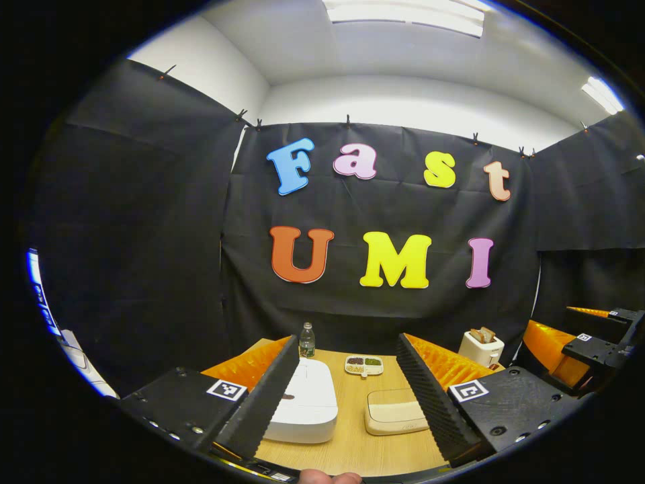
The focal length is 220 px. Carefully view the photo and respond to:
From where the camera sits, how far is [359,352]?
0.954 m

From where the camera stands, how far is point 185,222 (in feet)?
2.714

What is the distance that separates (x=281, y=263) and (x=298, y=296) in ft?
0.655

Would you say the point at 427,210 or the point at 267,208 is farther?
the point at 267,208

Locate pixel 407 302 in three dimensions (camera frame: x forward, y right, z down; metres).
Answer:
(0.946, 0.405, 0.335)

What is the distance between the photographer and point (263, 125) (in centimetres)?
114.2

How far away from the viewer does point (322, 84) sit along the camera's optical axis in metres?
1.191

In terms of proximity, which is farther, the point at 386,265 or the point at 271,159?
the point at 271,159

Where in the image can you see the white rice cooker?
[304,407]

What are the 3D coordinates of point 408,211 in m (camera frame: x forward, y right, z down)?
(0.988, 0.422, -0.174)

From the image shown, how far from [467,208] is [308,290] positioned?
93.7 centimetres

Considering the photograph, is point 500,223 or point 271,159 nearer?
point 500,223

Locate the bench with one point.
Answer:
[343,450]

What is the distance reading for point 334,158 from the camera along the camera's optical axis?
3.503 ft

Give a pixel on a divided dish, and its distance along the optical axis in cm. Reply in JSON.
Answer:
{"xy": [365, 365], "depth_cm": 71.8}

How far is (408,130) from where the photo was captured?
998 millimetres

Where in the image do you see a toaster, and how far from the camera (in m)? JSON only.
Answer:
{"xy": [482, 347], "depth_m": 0.518}

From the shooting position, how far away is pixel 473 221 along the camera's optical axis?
2.936 ft

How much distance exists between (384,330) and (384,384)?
0.390 metres

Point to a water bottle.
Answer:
(306, 340)

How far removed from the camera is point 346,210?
1.045 meters

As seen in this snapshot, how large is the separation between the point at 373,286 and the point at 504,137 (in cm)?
153.5
